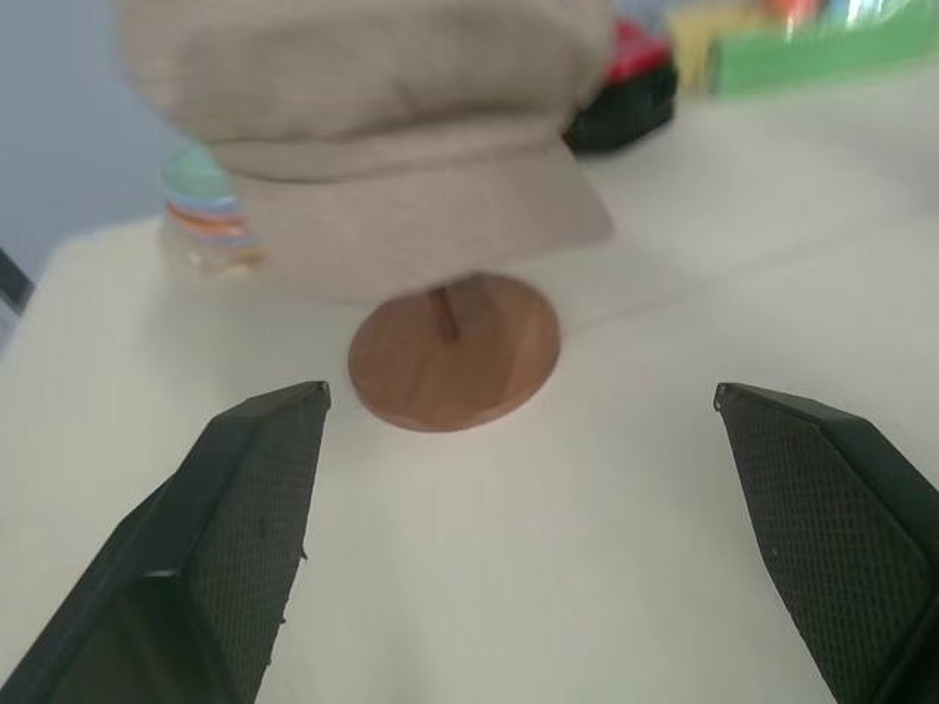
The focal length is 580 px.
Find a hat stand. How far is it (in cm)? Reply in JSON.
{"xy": [445, 360], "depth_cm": 37.6}
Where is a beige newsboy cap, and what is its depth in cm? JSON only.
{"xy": [383, 132], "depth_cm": 23.3}
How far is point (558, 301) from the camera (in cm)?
41.6
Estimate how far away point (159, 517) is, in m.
0.061
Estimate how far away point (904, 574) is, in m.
0.060
